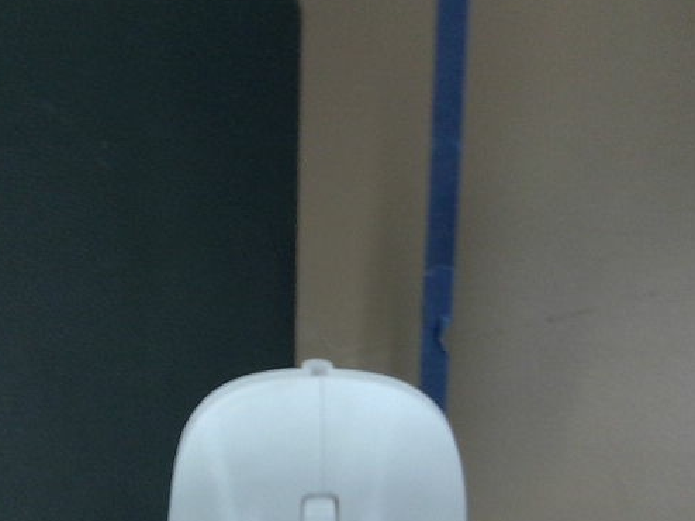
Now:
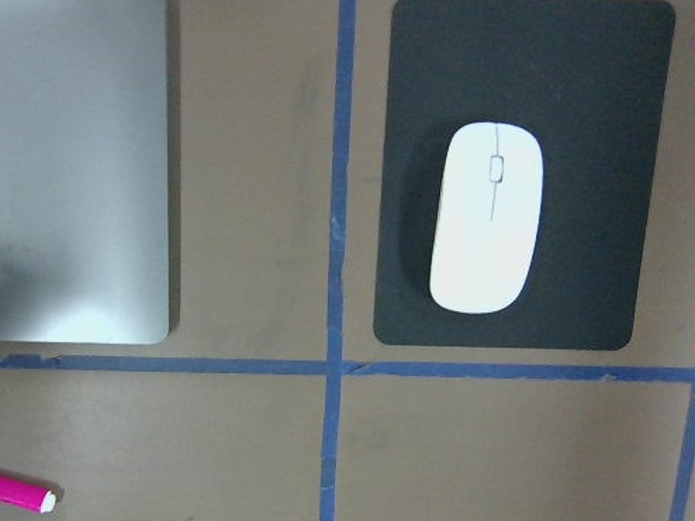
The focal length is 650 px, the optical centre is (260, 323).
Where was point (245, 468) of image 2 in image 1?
out of view
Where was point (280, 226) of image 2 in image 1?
out of view
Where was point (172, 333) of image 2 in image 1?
out of view
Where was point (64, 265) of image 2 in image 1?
out of view
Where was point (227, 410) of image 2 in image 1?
out of view
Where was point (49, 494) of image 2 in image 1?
out of view
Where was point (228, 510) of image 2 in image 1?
out of view
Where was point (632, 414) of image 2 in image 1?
out of view
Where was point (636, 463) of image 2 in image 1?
out of view
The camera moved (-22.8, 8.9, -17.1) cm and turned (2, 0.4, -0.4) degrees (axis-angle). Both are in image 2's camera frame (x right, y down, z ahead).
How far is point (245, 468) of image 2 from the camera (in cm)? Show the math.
In image 1: out of view, so can't triangulate
Depth by eye ≈ 43.9 cm
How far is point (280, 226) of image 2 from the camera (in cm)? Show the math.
In image 1: out of view, so can't triangulate
Depth by eye ≈ 40.4 cm
